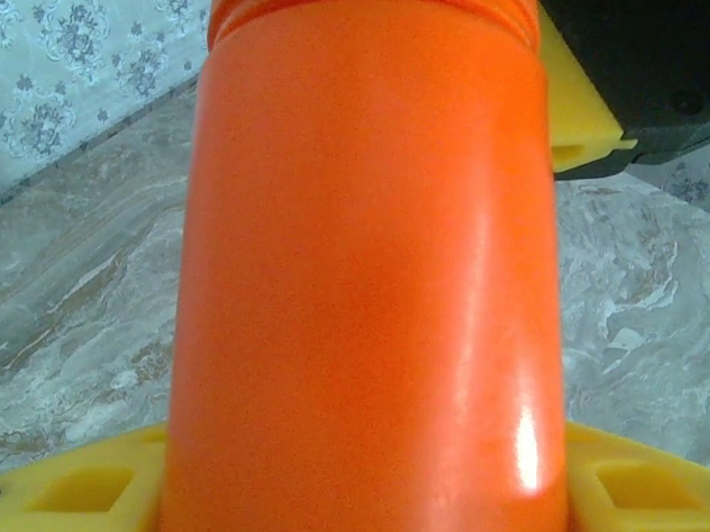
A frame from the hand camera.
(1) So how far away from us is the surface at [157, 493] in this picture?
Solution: Maybe 6 centimetres.
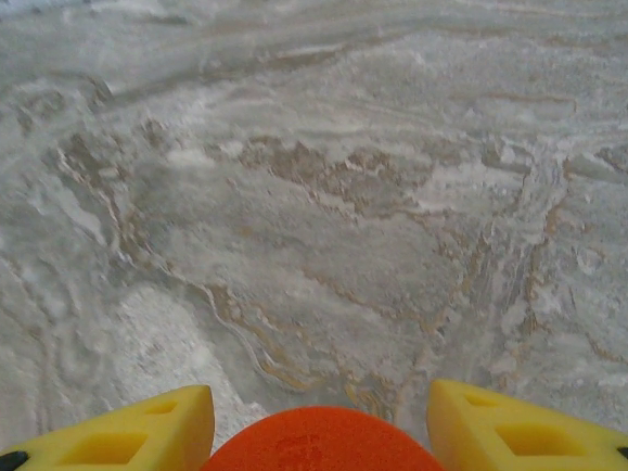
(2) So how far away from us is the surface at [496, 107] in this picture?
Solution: Maybe 24 centimetres.
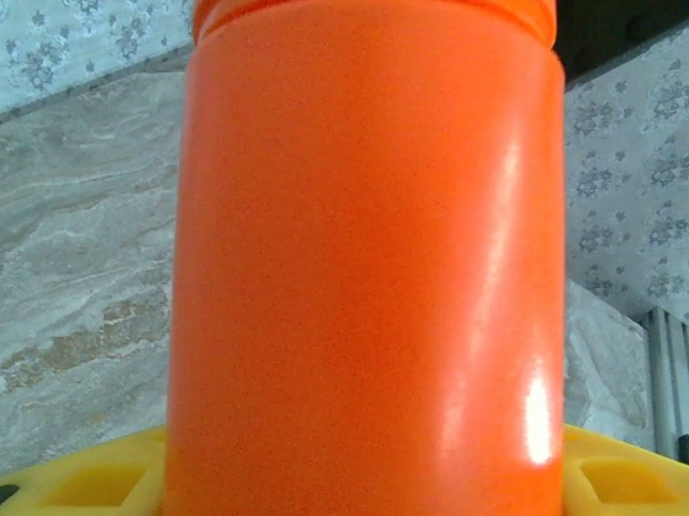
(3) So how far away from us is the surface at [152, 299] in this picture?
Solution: Maybe 39 centimetres.
